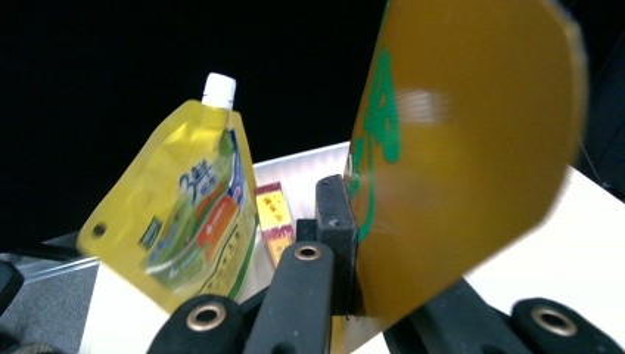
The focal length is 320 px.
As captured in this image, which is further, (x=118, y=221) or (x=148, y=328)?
(x=148, y=328)

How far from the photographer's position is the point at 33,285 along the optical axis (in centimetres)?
109.8

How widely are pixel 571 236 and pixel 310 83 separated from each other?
2.202 feet

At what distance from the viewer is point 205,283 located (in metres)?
0.25

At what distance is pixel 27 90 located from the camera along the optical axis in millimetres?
715

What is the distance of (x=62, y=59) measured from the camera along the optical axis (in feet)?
2.25

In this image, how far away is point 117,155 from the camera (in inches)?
34.86

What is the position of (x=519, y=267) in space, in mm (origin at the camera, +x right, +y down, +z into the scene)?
(213, 93, 326)

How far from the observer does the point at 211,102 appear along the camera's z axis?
220 mm

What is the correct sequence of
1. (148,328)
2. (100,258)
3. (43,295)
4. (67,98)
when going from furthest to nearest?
(43,295)
(67,98)
(148,328)
(100,258)

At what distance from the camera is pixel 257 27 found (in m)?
0.73

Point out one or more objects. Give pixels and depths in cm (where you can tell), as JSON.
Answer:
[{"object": "pouch", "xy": [184, 214], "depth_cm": 21.6}, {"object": "packet", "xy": [457, 161]}, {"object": "box", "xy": [274, 214], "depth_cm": 24.2}]

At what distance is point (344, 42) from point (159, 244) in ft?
2.44

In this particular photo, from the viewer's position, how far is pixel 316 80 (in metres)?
0.86

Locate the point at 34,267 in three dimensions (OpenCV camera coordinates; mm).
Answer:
(-1003, 328, 1150)

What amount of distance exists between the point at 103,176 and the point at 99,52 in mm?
379

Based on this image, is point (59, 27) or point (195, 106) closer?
point (195, 106)

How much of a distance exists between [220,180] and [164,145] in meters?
0.06
